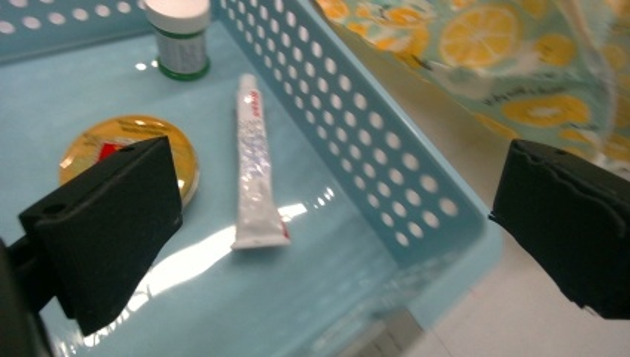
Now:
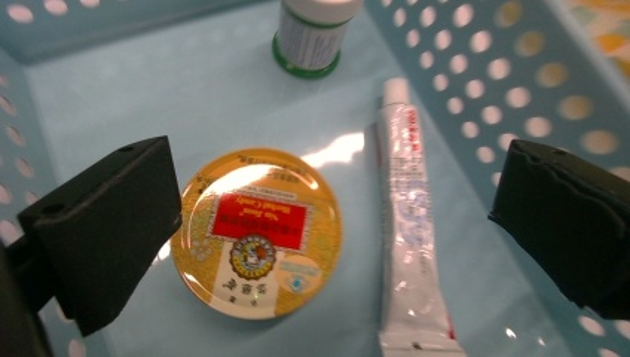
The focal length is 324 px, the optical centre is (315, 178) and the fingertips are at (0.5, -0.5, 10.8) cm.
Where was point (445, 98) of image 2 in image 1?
[282, 85]
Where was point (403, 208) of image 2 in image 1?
[247, 152]
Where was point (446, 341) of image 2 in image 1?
[280, 238]
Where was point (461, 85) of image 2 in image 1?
[286, 72]
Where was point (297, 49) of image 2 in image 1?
[169, 58]
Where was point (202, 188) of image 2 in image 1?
[89, 142]
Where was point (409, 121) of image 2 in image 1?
[252, 97]
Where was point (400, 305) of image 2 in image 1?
[245, 217]
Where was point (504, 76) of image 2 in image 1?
[300, 58]
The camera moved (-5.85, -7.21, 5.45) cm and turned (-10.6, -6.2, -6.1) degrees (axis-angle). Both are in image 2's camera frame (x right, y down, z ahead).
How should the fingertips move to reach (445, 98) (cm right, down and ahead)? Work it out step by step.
In image 1: (282, 85)
Lens distortion: small
Corrected for the turn = (282, 85) rotated by (10.6, 6.2, 6.1) degrees = (330, 15)
Shift in x = 330 − 445 = -115 px
Pixels from centre = 330 − 315 = 15 px
Depth = (focal length × move right − pixels from centre × move ahead) / shift = (324 × (-5.85) − 15 × 5.45) / (-115) = (-1895.4 − 81.75) / (-115) = -1977.15 / (-115) = 17.2 cm
Right of the camera = (x − centre x) × depth / focal length = (445 − 315) × 17.2 / 324 = 6.9 cm
Down from the camera = (y − centre y) × depth / focal length = (98 − 178) × 17.2 / 324 = -4.2 cm
From the fingertips = (right, down, depth) − fingertips = (6.9, -4.2, 17.2) − (0.5, -0.5, 10.8) = (6.4, -3.7, 6.4) cm
Is that point where the fingertips would close? no
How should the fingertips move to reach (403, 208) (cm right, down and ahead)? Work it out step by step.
In image 1: (247, 152)
Lens distortion: small
Corrected for the turn = (247, 152) rotated by (10.6, 6.2, 6.1) degrees = (288, 86)
Shift in y = 86 − 208 = -122 px
Pixels from centre = 86 − 178 = -92 px
Depth = (focal length × move down − pixels from centre × move ahead) / shift = (324 × (-7.21) − (-92) × 5.45) / (-122) = (-2336.04 − (-501.4)) / (-122) = -1834.64 / (-122) = 15.0 cm
Right of the camera = (x − centre x) × depth / focal length = (403 − 315) × 15.0 / 324 = 4.1 cm
Down from the camera = (y − centre y) × depth / focal length = (208 − 178) × 15.0 / 324 = 1.4 cm
From the fingertips = (right, down, depth) − fingertips = (4.1, 1.4, 15.0) − (0.5, -0.5, 10.8) = (3.6, 1.9, 4.2) cm
Is that point where the fingertips would close? no
